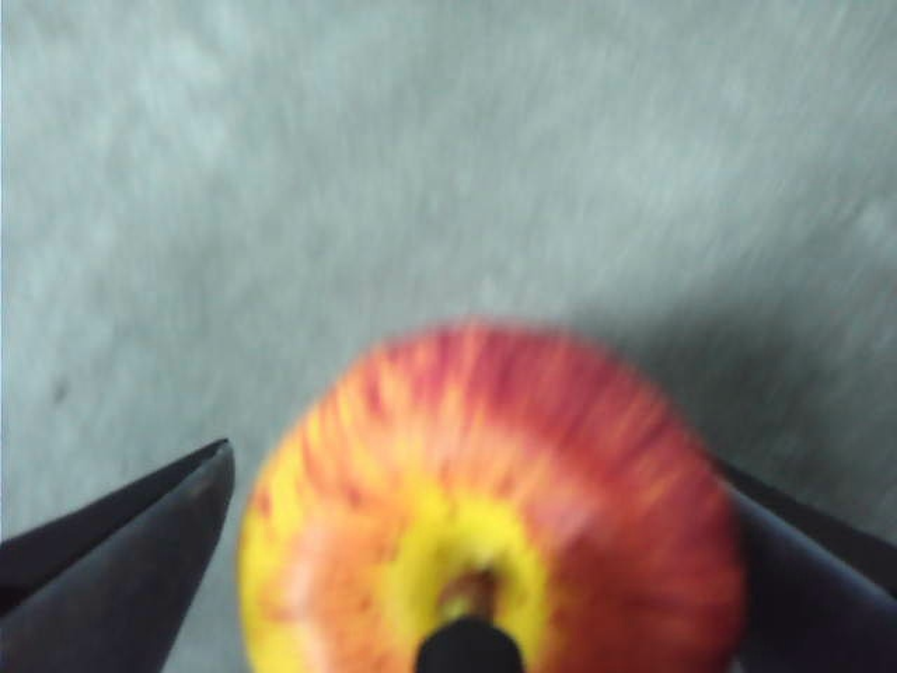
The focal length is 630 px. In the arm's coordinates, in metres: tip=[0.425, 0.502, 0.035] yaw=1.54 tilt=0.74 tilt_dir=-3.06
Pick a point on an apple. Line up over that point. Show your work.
Apple: pixel (491, 478)
Spot straight below the gripper: (459, 456)
Offset right in the image: about 0.009 m
Offset up in the image: about -0.013 m
Image right, in the arm's axes = (cos(yaw), sin(yaw)) = (cos(1.54), sin(1.54)) = (0.031, 1.000)
Image up, in the arm's axes = (-sin(yaw), cos(yaw)) = (-1.000, 0.031)
Move = offset right * image right + offset up * image up = 0.009 * (0.031, 1.000) + (-0.013) * (-1.000, 0.031) = (0.013, 0.009) m
Target = tip + move = (0.425, 0.502) + (0.013, 0.009) = (0.438, 0.511) m
Distance to move = sqrt(0.013^2 + 0.009^2) = 0.016 m
Lined up before moving (within 0.02 m)? 0.016 < 0.02, so yes
